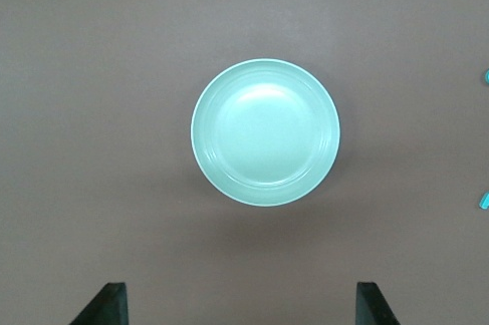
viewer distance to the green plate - 53.3 centimeters
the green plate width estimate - 19.9 centimeters
